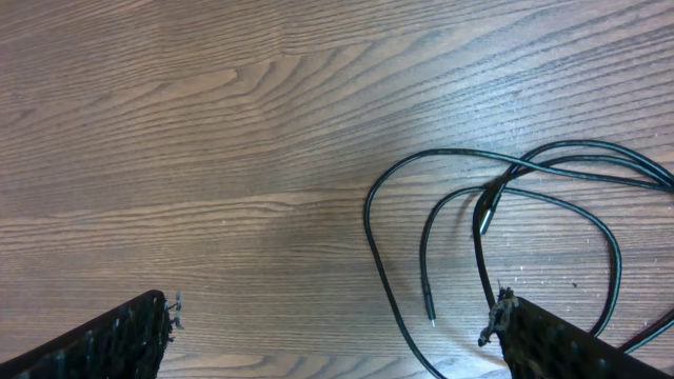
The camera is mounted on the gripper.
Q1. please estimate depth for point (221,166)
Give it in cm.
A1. That's 33.6 centimetres.

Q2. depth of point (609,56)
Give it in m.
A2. The camera is 0.255 metres from point (609,56).

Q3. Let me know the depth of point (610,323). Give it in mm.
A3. Somewhere near 271 millimetres.

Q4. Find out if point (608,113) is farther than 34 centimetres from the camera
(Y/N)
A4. N

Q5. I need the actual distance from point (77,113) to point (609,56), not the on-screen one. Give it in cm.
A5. It comes to 50.2 centimetres.

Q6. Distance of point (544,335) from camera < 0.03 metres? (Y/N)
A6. N

